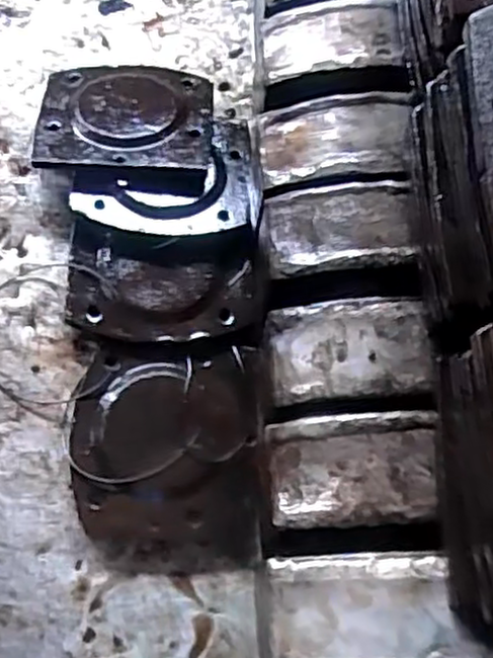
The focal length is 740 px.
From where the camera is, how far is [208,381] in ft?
1.987

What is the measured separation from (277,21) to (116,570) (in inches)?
16.92

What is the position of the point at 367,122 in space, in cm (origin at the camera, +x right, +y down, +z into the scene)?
(8.3, -14.2, 50.3)

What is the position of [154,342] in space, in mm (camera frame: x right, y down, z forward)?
(-75, 10, 597)

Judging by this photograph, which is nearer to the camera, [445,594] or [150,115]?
[445,594]

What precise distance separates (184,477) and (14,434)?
13.7 centimetres

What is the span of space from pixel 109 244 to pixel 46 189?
9.1 centimetres

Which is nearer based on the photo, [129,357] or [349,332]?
[349,332]

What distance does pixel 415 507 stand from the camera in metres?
0.413

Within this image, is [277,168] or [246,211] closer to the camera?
[277,168]

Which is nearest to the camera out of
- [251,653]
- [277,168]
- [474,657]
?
[474,657]

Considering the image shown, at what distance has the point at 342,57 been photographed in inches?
20.42

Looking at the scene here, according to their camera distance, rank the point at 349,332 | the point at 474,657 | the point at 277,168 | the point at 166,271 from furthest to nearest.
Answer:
the point at 166,271 > the point at 277,168 > the point at 349,332 > the point at 474,657

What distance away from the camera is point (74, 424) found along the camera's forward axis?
22.91 inches

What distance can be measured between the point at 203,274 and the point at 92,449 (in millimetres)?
169

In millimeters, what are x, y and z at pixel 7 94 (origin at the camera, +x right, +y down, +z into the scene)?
(-230, -226, 681)

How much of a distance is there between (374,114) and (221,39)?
31.6 cm

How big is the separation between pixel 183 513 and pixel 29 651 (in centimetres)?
14.3

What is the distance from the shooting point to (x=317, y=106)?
19.98 inches

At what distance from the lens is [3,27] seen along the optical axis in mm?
724

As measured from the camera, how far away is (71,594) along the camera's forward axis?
1.800 ft

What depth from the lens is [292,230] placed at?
1.575ft

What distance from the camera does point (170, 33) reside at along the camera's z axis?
75.4 centimetres
